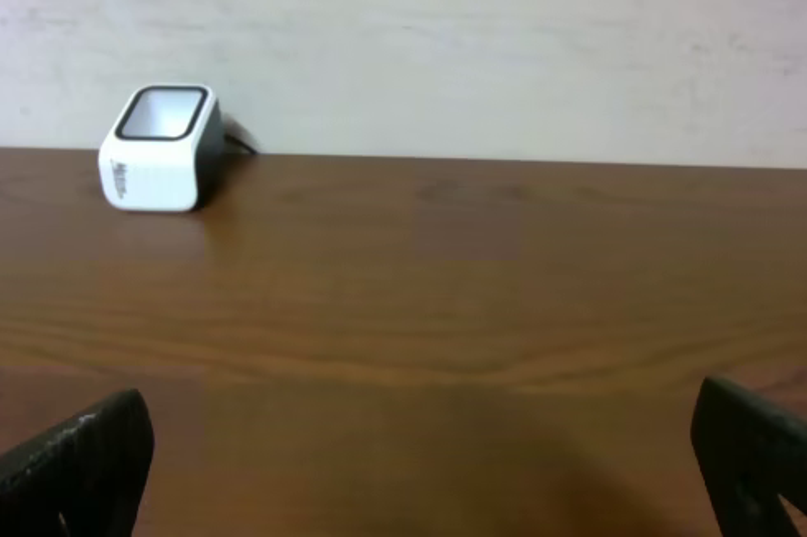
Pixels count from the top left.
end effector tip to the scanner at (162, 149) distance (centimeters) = 44.4
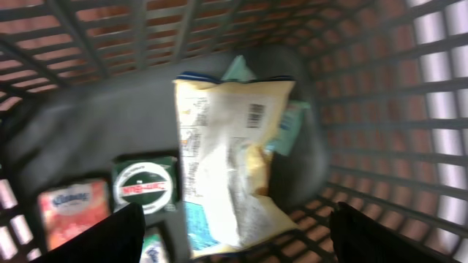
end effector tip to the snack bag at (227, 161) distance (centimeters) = 17.2
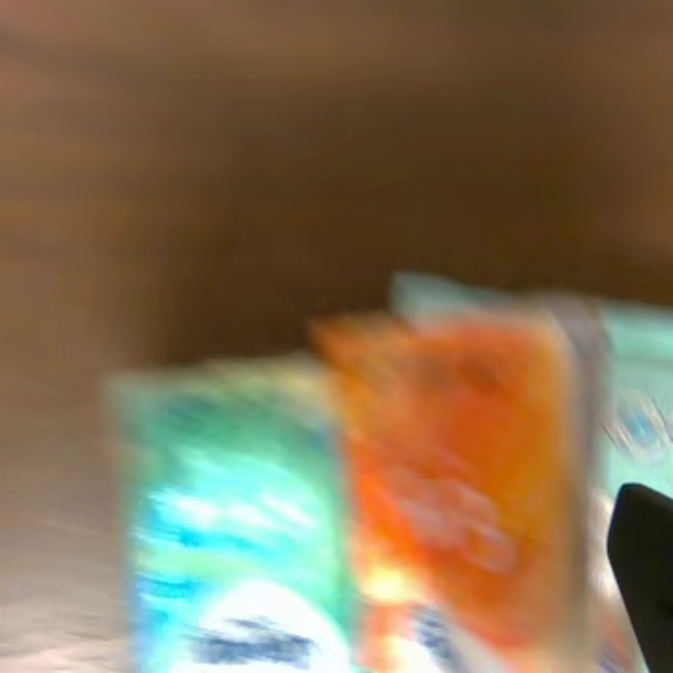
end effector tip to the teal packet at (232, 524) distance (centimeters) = 5.3
